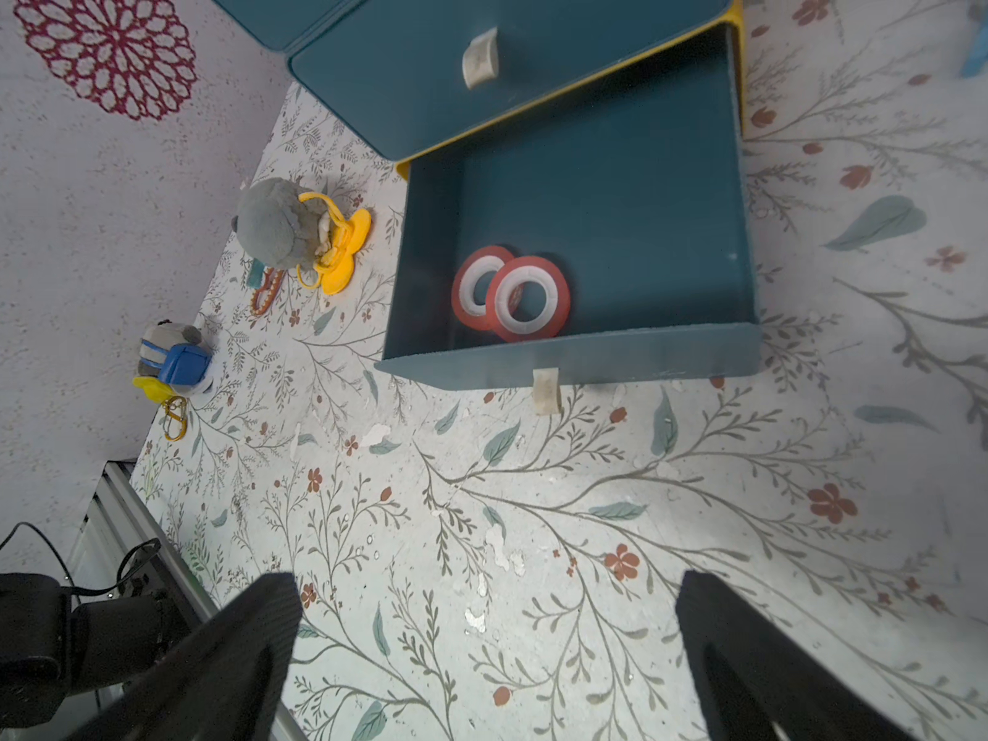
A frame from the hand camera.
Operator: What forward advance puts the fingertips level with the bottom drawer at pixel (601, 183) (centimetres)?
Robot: 22.1 centimetres.
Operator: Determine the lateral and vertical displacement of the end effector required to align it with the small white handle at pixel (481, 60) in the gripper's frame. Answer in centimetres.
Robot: Move the gripper 0.4 centimetres to the left and 11.5 centimetres up.
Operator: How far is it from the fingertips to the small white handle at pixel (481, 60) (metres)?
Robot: Estimated at 0.181 metres.
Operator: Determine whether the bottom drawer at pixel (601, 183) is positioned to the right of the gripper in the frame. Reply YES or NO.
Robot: YES.
